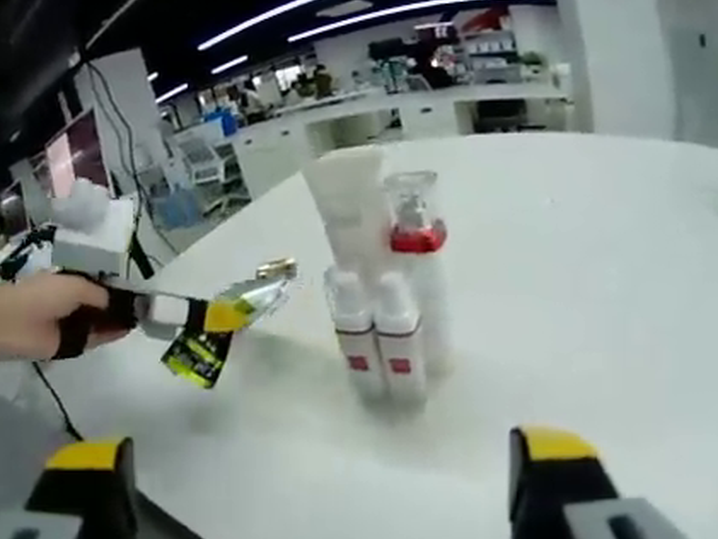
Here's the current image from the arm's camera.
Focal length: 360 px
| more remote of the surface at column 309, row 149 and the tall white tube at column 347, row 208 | the surface at column 309, row 149 |
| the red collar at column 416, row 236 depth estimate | 24cm |
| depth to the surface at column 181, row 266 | 64cm |
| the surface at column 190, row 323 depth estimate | 26cm |
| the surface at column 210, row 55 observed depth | 449cm |
